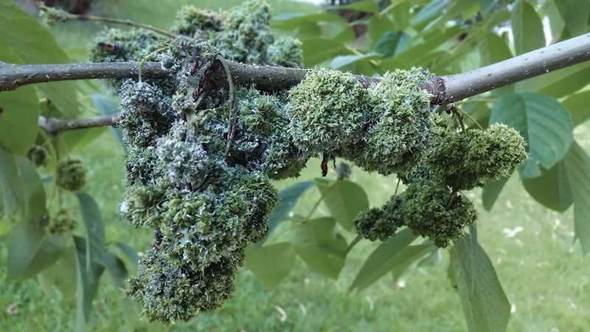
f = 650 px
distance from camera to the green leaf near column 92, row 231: 44 centimeters
